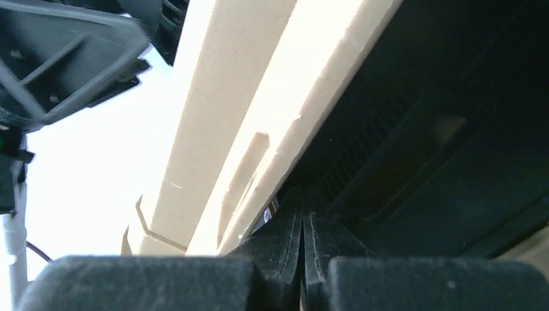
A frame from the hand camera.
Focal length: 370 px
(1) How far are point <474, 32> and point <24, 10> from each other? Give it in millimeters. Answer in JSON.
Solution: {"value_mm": 250}
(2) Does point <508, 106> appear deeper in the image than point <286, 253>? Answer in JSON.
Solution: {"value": true}
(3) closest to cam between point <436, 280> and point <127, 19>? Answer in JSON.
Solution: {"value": "point <436, 280>"}
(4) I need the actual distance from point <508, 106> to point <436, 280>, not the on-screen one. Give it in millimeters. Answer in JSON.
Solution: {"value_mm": 210}
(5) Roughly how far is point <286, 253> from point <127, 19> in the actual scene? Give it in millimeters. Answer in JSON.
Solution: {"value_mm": 168}
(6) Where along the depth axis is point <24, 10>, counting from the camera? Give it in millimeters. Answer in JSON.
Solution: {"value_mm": 204}
